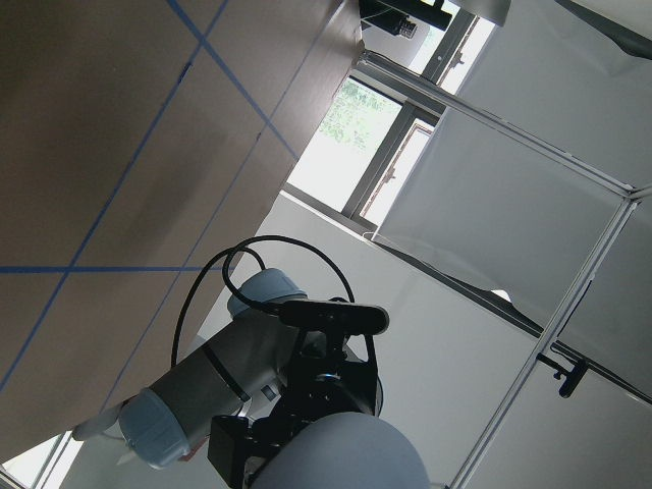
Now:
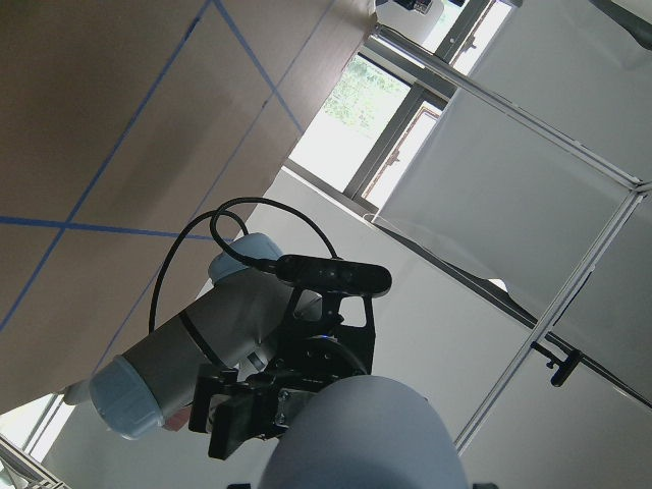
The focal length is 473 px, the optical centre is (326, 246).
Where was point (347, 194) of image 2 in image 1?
[346, 213]
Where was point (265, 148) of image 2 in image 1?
[261, 177]
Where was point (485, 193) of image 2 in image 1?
[482, 205]
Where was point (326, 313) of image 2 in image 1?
[331, 350]
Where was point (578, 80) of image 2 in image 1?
[566, 90]
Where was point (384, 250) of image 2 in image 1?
[385, 267]
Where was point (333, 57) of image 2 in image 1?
[323, 85]
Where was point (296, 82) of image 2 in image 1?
[289, 112]
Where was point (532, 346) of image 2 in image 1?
[538, 358]
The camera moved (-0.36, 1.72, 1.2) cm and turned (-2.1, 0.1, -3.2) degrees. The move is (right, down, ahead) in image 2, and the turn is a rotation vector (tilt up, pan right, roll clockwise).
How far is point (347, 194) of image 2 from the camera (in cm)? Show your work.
In image 1: (346, 213)
Lens distortion: small
Corrected for the turn = (346, 213) rotated by (2.1, -0.1, 3.2) degrees = (348, 197)
Shift in y = 197 − 194 = 3 px, too small to triangulate
Depth ≈ 272.1 cm
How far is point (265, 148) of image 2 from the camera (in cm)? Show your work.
In image 1: (261, 177)
Lens distortion: small
Corrected for the turn = (261, 177) rotated by (2.1, -0.1, 3.2) degrees = (264, 156)
Shift in y = 156 − 148 = 8 px, too small to triangulate
Depth ≈ 120.5 cm
